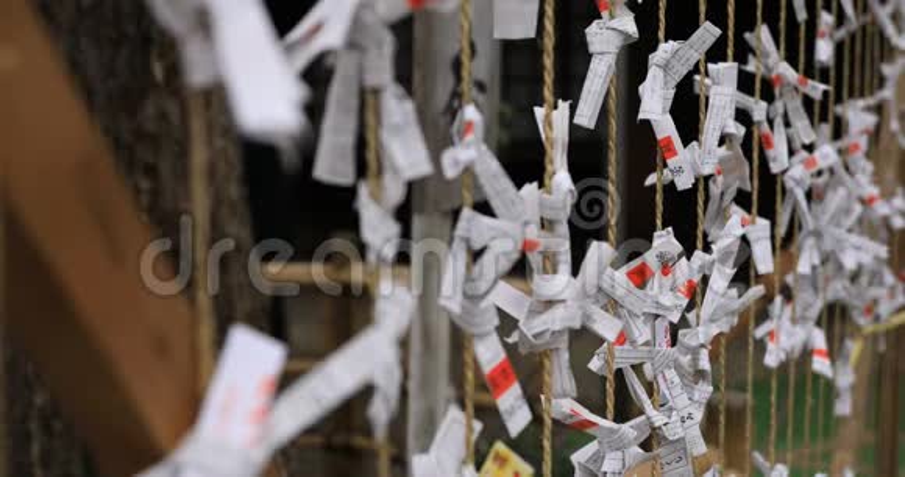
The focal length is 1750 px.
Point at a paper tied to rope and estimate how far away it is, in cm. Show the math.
Pixel: (663, 94)
Opposite edges: (676, 186), (677, 42)
Apparent size = sqrt((677 - 676)^2 + (186 - 42)^2) = 144 px
True size ≈ 11.0 cm
Distance = focal length * true size / apparent size = 1750 * 11.0 / 144 = 133.7 cm
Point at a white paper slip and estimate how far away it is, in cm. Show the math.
Pixel: (344, 371)
Opposite edges: (266, 445), (414, 304)
Apparent size = sqrt((414 - 266)^2 + (445 - 304)^2) = 204 px
True size ≈ 10.9 cm
Distance = focal length * true size / apparent size = 1750 * 10.9 / 204 = 93.5 cm
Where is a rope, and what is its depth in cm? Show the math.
Pixel: (202, 233)
Opposite edges: (195, 92), (202, 395)
Apparent size = sqrt((202 - 195)^2 + (395 - 92)^2) = 303 px
True size ≈ 16.1 cm
Distance = focal length * true size / apparent size = 1750 * 16.1 / 303 = 93.0 cm
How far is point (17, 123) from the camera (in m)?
0.86
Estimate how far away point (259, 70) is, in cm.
87.1
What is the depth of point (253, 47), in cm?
87.6
